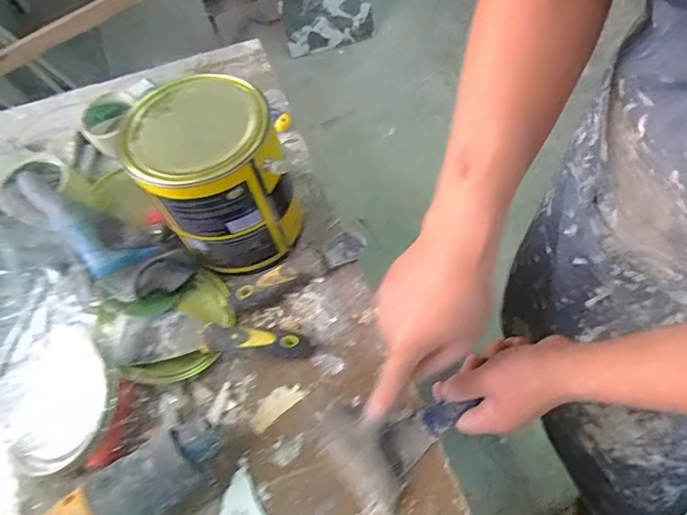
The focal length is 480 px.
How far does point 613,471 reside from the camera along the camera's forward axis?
0.663m

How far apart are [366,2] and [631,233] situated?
1.833 meters

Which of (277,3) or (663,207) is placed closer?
(663,207)

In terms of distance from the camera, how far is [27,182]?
53.3cm

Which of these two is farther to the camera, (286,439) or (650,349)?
(286,439)

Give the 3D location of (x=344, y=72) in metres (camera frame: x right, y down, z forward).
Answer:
(0.011, -0.808, 2.085)

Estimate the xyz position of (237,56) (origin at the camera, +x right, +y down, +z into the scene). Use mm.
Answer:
(-169, -325, 787)

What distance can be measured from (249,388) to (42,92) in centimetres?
168.2

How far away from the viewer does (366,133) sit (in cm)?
169.8

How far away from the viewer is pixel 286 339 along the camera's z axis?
1.635 ft

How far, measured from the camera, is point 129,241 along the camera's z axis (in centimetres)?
54.9

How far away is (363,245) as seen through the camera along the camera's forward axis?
56.8cm

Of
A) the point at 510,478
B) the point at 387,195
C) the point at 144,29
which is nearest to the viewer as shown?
the point at 510,478

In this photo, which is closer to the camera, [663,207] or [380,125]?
[663,207]

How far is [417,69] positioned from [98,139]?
1.425 m

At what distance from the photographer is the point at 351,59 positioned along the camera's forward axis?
2.062m

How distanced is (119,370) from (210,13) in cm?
176.9

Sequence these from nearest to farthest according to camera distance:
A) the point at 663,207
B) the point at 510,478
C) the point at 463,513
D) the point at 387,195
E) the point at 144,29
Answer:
the point at 663,207 → the point at 463,513 → the point at 510,478 → the point at 387,195 → the point at 144,29

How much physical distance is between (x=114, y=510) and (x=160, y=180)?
0.880 feet

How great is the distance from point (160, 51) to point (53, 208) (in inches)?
62.91

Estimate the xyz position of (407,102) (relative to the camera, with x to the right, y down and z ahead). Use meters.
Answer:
(0.238, -0.570, 1.735)

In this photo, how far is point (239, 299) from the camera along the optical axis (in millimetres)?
530

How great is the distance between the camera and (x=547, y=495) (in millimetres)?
1057
